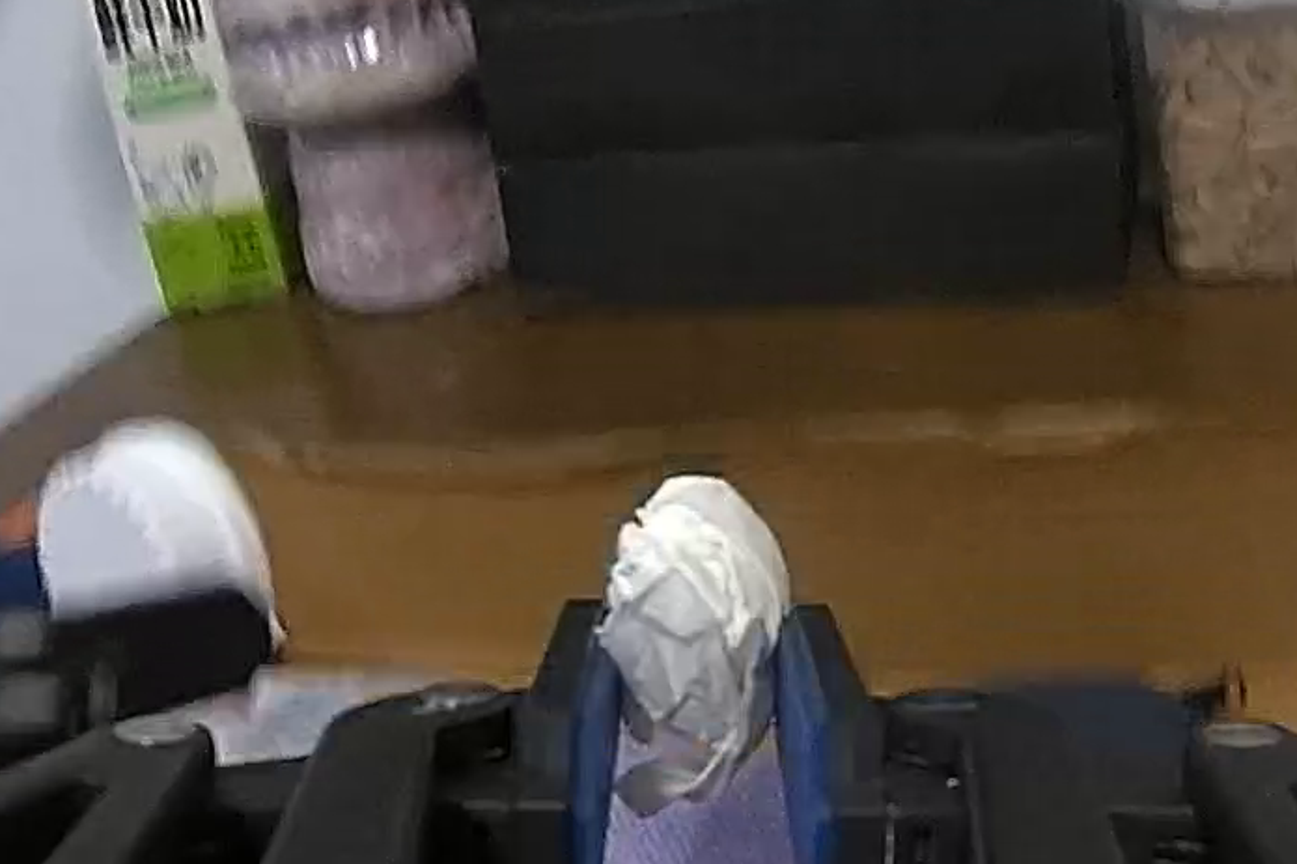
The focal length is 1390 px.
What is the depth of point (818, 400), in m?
0.472
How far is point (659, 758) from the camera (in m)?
0.131
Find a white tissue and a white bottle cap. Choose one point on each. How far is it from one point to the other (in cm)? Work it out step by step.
White tissue: pixel (697, 581), depth ≈ 13.6 cm
White bottle cap: pixel (148, 514), depth ≈ 18.3 cm
Gap across the image ≈ 7.7 cm
Depth gap = 18.3 - 13.6 = 4.7 cm
Total distance = √(gap across the image² + depth gap²) = √(7.7² + 4.7²) = 9.0 cm
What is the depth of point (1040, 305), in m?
0.508
